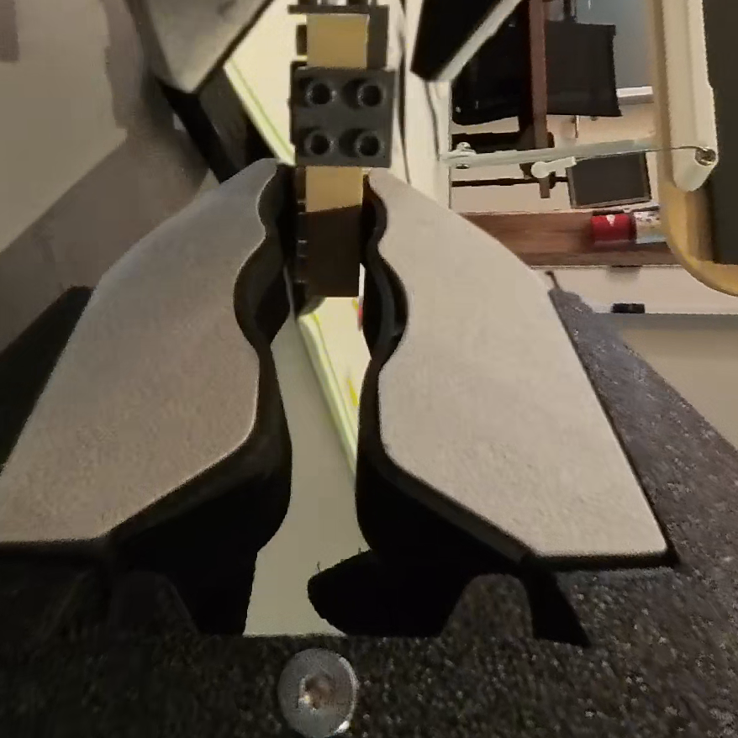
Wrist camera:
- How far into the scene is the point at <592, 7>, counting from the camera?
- 346.3 centimeters
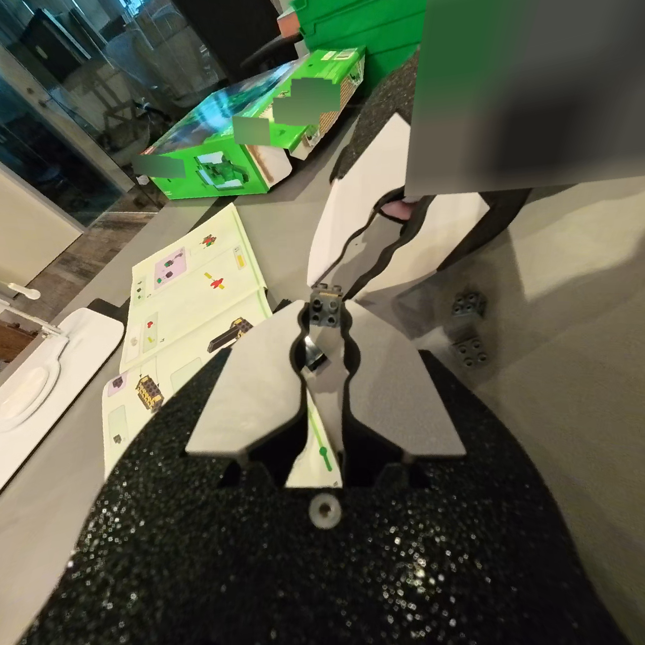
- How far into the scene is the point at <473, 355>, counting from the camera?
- 16.3 centimeters
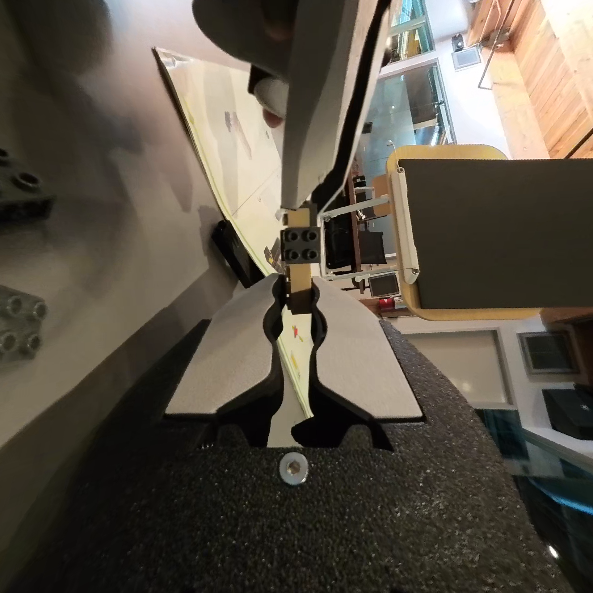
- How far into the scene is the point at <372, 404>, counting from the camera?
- 6.6 centimeters
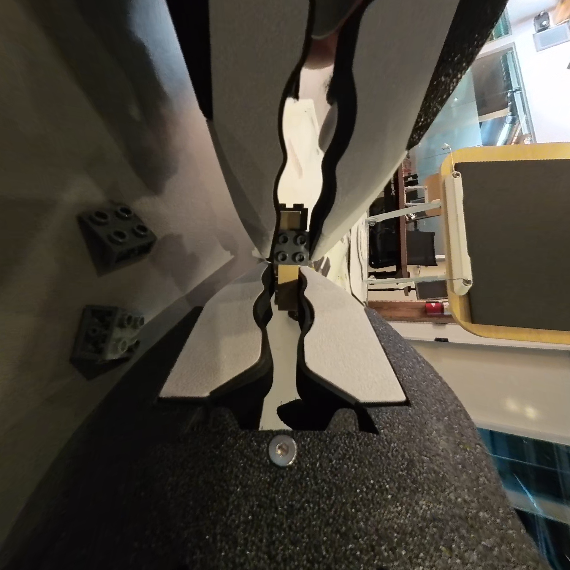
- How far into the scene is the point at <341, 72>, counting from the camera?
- 7.4 centimeters
